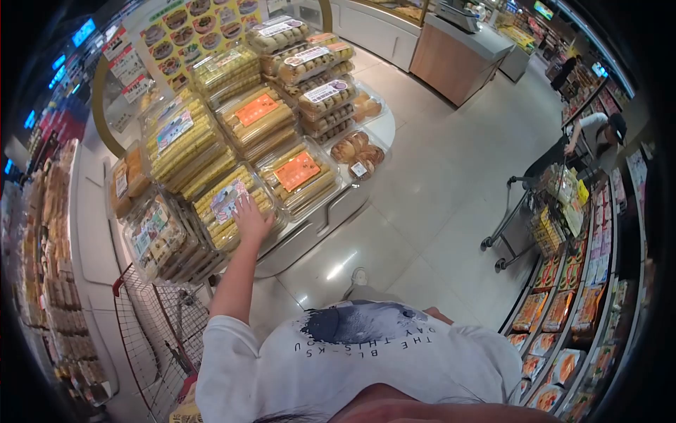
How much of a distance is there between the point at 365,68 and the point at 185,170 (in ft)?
7.38

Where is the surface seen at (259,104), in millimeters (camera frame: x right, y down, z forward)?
(-233, -336, 618)

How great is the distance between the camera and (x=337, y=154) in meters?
0.79

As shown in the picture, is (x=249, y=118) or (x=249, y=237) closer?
(x=249, y=237)

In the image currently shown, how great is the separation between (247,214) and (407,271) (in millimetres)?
1046

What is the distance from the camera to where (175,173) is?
461 millimetres

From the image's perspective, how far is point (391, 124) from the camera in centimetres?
90.0

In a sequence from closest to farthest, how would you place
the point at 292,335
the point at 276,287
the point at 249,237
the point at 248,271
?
the point at 292,335
the point at 248,271
the point at 249,237
the point at 276,287

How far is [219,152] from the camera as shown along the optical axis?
0.54 metres

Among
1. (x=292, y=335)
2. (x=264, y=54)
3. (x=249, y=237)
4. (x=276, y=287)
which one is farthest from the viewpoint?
(x=276, y=287)

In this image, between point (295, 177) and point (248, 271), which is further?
point (295, 177)

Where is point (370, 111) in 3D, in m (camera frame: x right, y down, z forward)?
(0.177, -0.435, 0.890)

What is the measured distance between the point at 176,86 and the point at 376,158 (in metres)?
0.83

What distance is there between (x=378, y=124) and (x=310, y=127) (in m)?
0.33

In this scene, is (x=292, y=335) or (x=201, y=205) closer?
(x=292, y=335)

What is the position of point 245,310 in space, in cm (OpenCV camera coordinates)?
(-17.3, 20.6, 37.7)

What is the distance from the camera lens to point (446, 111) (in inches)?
83.64

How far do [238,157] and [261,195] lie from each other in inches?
6.64

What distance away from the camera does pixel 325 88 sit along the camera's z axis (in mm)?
639

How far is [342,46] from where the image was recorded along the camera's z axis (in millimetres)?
755

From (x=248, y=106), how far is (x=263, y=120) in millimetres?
93

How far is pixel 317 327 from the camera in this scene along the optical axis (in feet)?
0.93

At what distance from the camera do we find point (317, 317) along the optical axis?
307mm
